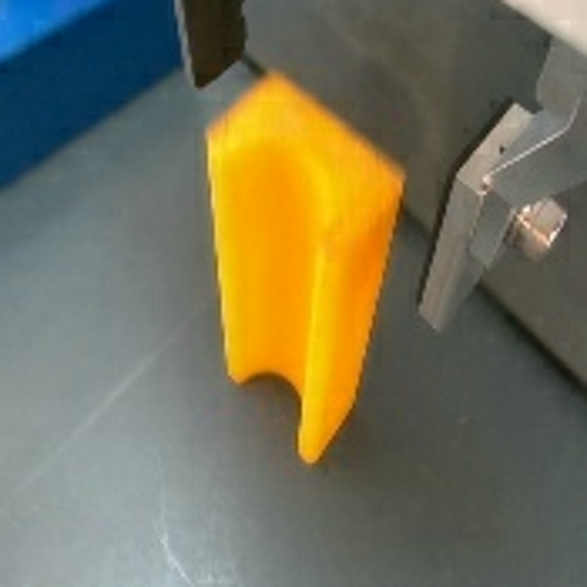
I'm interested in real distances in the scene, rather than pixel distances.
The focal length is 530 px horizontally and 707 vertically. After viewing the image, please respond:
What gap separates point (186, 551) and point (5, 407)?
0.09 meters

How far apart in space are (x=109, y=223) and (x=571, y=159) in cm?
21.3

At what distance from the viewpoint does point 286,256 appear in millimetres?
168

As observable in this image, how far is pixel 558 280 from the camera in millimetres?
220

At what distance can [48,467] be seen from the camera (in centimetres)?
20.2

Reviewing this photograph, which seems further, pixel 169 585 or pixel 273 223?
pixel 169 585

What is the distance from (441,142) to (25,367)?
0.20m

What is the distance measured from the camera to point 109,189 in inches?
10.34

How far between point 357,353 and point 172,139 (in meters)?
0.15

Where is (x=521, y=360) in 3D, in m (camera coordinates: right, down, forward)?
(0.100, 0.022, 0.229)

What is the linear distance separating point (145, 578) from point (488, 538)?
4.93 inches

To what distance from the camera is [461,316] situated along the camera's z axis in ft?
0.78

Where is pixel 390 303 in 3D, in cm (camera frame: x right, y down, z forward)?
(4.4, 0.3, 23.9)

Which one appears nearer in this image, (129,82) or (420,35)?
(420,35)

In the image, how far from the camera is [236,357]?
0.21 metres

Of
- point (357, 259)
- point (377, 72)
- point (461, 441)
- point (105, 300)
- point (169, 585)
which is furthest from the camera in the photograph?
point (377, 72)

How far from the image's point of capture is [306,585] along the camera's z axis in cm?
18.8

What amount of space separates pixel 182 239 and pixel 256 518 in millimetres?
106

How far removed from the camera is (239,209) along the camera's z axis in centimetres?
15.3

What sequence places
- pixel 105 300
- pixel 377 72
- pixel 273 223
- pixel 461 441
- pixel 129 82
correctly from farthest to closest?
pixel 129 82 > pixel 377 72 > pixel 105 300 > pixel 461 441 > pixel 273 223

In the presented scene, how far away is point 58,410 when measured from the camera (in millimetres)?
212

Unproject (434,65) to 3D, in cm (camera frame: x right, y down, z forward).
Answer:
(6.6, -8.1, 24.2)

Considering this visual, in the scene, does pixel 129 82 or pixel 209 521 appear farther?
pixel 129 82
